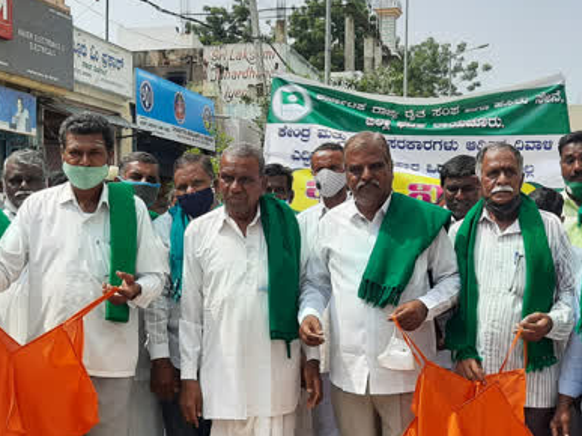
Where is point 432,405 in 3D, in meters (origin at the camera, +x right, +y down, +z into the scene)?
(0.60, 0.80, 3.35)

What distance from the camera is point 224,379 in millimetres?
3713

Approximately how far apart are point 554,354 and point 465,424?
0.60 m

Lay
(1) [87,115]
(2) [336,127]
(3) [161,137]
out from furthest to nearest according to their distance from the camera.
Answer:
(3) [161,137] > (2) [336,127] > (1) [87,115]

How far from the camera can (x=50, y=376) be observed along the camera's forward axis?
325 centimetres

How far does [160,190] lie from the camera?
16.5 ft

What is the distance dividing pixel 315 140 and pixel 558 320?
3.97 m

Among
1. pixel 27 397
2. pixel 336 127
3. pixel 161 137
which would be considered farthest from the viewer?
pixel 161 137

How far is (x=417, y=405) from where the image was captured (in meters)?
3.36

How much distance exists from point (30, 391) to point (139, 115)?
14.7 m

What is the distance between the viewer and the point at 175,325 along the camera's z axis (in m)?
4.37

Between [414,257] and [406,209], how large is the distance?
26cm

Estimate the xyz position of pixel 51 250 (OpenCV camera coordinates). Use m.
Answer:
(-1.09, 0.15, 3.68)

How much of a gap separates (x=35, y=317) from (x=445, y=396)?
1875 mm

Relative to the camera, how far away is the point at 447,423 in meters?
3.35

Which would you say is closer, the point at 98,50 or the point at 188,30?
the point at 98,50

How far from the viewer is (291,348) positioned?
3783 mm

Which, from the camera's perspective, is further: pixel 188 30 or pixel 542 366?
pixel 188 30

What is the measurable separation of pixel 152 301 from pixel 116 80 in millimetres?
13293

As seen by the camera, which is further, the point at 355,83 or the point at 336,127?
the point at 355,83

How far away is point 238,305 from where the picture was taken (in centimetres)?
377

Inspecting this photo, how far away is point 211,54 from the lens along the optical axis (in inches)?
963

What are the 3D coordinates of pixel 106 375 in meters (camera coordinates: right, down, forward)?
(-0.85, 0.72, 3.67)
